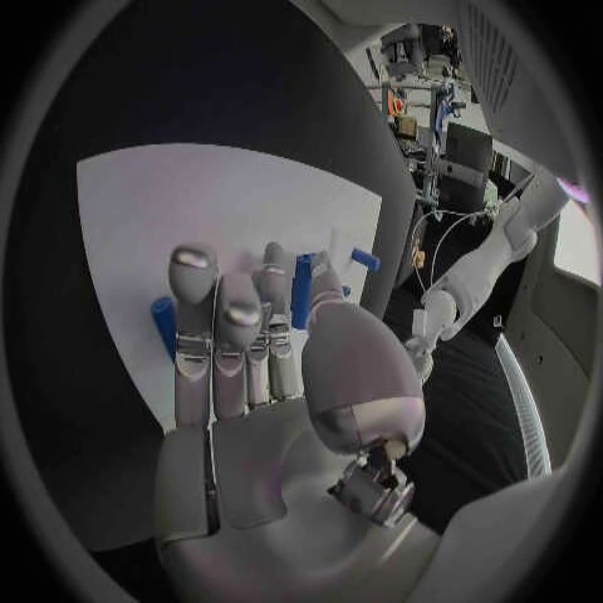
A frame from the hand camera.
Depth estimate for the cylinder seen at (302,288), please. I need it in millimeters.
152

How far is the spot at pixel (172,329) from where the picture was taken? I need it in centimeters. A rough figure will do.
9

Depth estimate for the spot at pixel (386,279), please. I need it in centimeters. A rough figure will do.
50

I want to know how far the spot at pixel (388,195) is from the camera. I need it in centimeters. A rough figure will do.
30

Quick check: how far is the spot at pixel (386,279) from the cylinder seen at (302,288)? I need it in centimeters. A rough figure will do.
45

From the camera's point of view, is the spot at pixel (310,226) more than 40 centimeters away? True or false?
False

